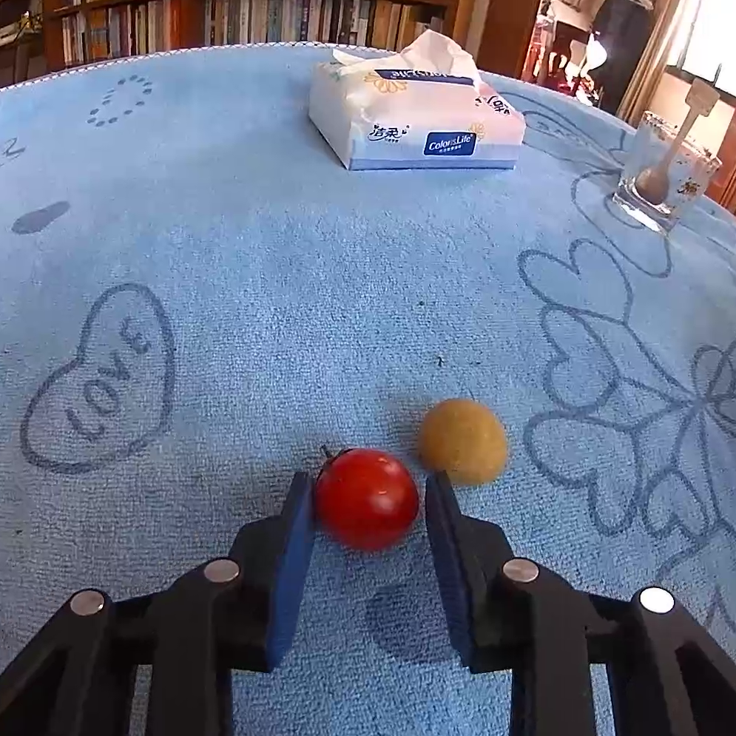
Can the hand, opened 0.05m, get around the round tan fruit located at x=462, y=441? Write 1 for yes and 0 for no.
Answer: 1
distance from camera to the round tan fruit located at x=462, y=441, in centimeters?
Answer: 12.6cm
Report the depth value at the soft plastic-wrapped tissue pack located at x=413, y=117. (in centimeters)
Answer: 23.2cm
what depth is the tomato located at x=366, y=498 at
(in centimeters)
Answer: 10.9cm
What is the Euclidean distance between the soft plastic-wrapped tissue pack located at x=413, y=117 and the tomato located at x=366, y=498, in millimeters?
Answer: 215mm
